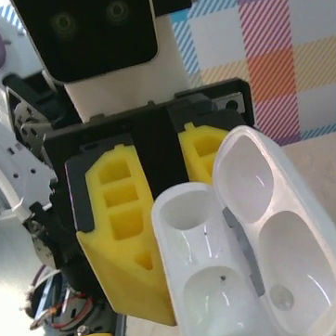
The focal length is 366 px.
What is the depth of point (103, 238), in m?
0.110
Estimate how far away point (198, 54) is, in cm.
65.2
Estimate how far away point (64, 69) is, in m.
0.129
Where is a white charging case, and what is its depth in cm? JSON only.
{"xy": [224, 317], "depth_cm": 8.5}
